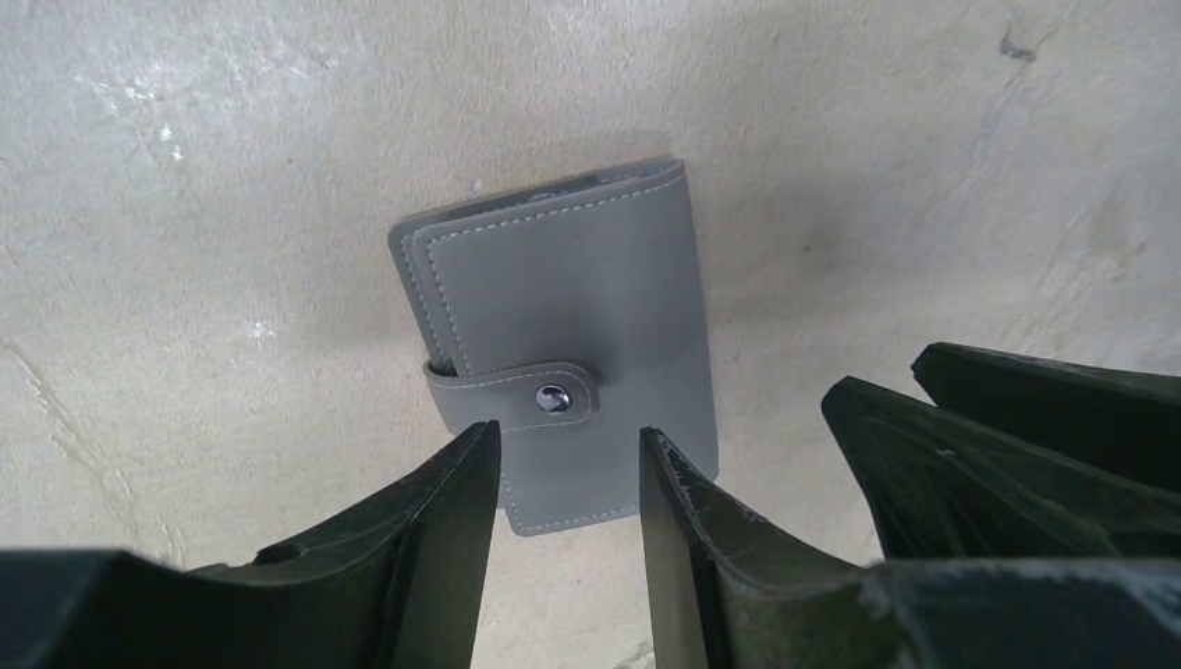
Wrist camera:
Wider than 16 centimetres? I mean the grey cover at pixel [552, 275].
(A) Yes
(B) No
B
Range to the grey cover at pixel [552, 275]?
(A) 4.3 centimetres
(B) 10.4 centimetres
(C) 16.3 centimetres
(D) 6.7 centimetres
C
